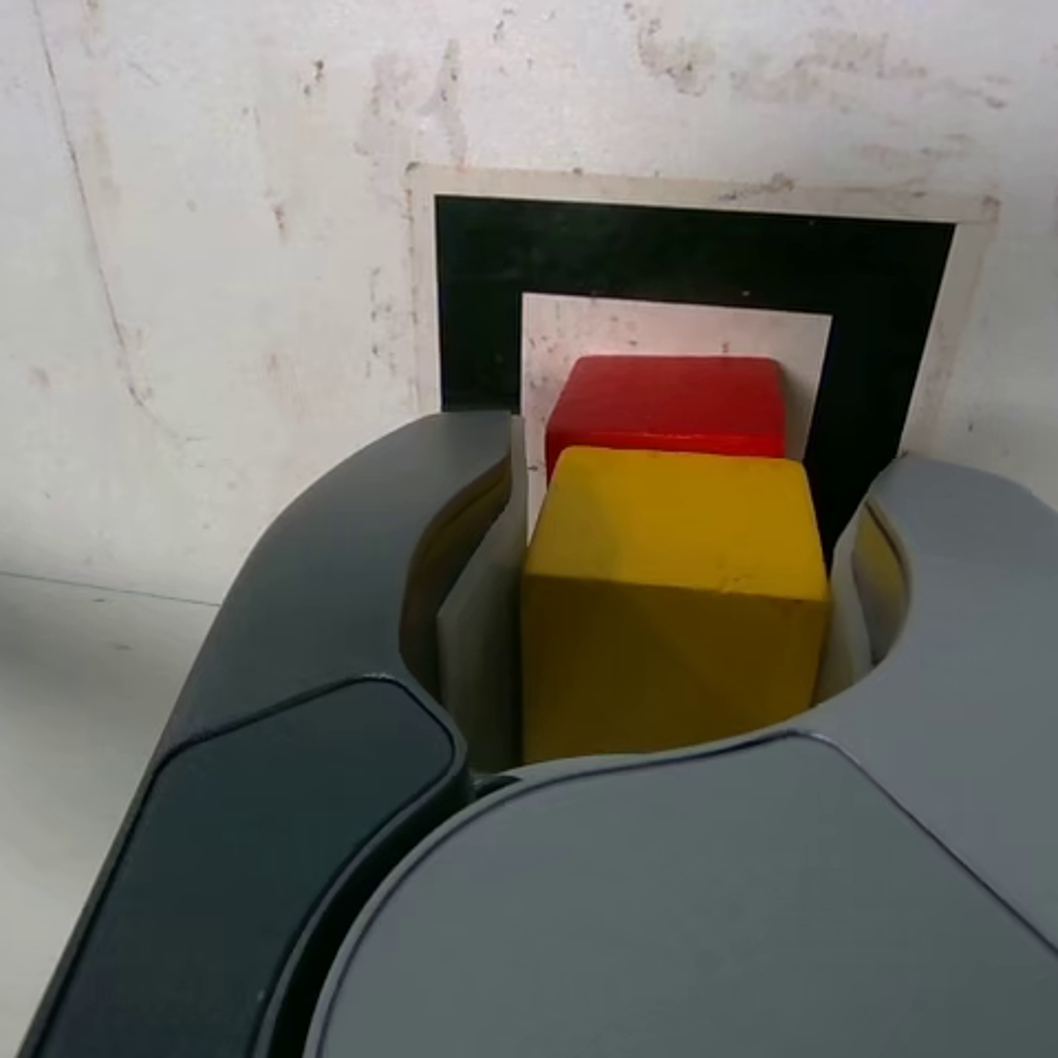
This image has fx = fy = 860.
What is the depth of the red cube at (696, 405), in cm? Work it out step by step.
Physical size ≈ 4.3 cm
Opposite edges: (550, 418), (782, 398)
Size in pixels = √((782 - 550)² + (418 - 398)²) = 233 px
Distance = focal length · physical size / size in pixels = 860 · 4.3 / 233 = 15.9 cm
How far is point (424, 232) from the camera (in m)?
0.17
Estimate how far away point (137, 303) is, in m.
0.20
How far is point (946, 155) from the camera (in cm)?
14.7
